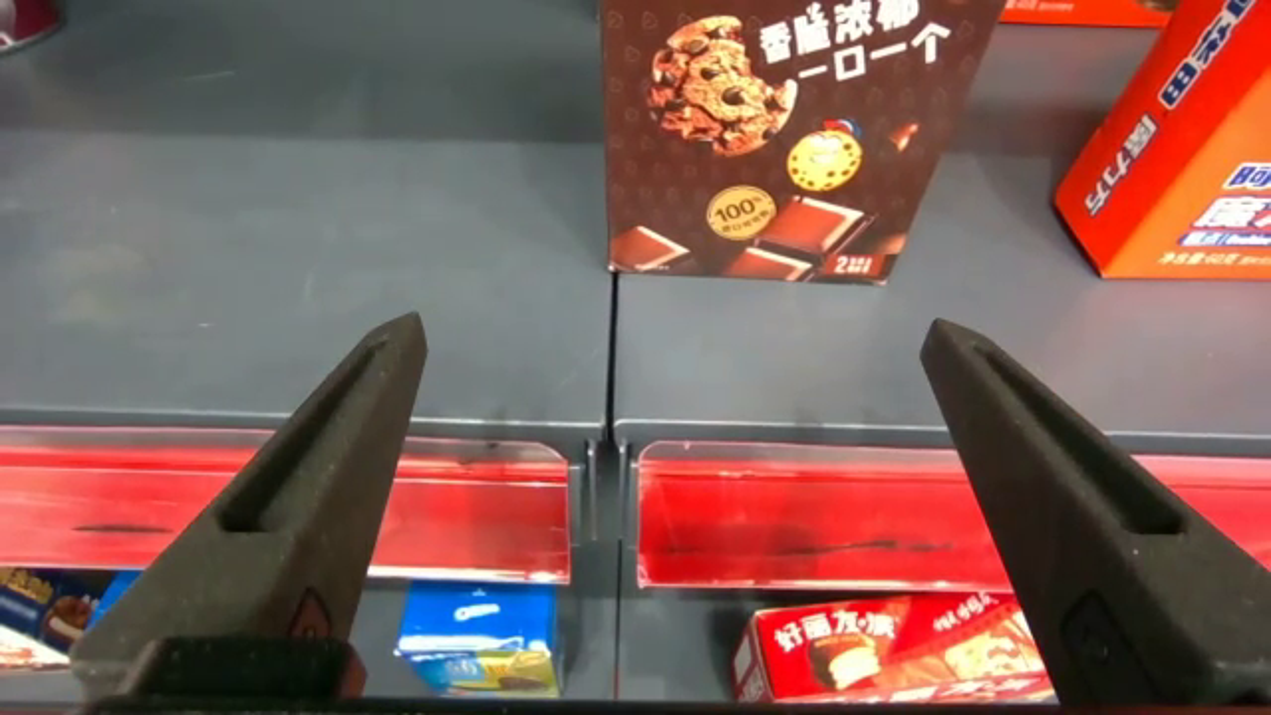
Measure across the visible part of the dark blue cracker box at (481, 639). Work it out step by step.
Actual size ≈ 10.2 cm
Edges: (400, 639), (557, 639)
Apparent size = 557 - 400 = 157 px
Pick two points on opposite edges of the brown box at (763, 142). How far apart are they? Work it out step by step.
Actual size ≈ 9.4 cm
Edges: (606, 142), (948, 142)
Apparent size = 948 - 606 = 342 px
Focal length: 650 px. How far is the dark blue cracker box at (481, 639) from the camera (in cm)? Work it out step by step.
Depth = focal length · actual size / apparent size = 650 · 10.2 / 157 = 42.2 cm
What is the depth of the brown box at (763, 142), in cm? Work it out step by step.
Depth = focal length · actual size / apparent size = 650 · 9.4 / 342 = 17.9 cm
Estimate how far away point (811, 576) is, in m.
0.19
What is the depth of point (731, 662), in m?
0.53
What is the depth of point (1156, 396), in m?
0.19
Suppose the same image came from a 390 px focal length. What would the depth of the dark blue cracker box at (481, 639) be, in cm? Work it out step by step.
Depth = focal length · actual size / apparent size = 390 · 10.2 / 157 = 25.3 cm
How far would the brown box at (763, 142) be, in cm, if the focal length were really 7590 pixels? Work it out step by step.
Depth = focal length · actual size / apparent size = 7590 · 9.4 / 342 = 208.6 cm
